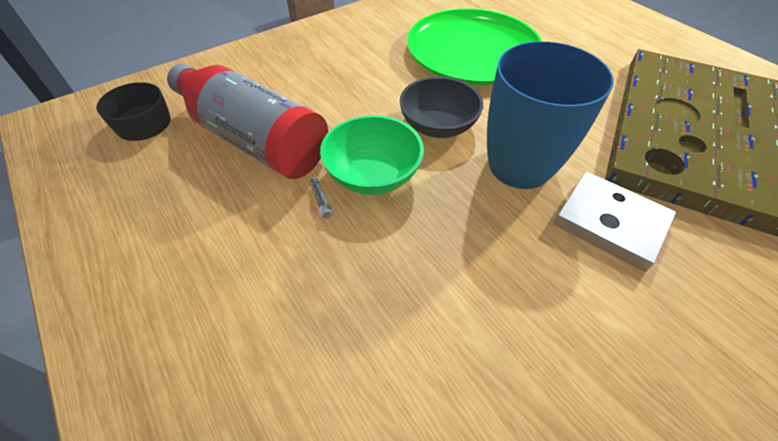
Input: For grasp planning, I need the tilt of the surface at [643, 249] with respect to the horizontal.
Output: approx. 0 deg
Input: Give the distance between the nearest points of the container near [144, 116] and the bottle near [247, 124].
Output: approx. 1 cm
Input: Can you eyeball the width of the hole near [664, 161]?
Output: approx. 3 cm
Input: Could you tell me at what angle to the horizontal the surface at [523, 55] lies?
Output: approx. 90 deg
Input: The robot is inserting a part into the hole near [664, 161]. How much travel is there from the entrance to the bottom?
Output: approx. 2 cm
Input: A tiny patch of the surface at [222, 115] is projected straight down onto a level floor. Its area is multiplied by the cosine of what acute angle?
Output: approx. 55 deg
